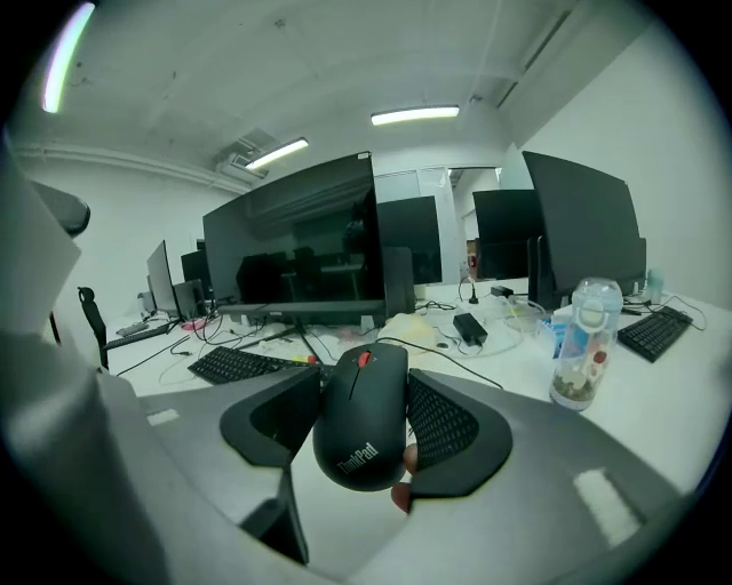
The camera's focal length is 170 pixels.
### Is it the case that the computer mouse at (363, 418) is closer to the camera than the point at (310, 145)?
yep

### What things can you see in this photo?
There are monitors, keyboards, a mouse held in a gripper, a clear bottle, cables, white desks, a chair and ceiling lights.

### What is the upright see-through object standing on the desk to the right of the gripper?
A clear drink bottle

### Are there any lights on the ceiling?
Yes, there are.

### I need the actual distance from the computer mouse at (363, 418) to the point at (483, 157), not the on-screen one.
3.61 metres

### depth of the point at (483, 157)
2.15 metres

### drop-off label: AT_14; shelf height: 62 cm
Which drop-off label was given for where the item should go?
AT_14

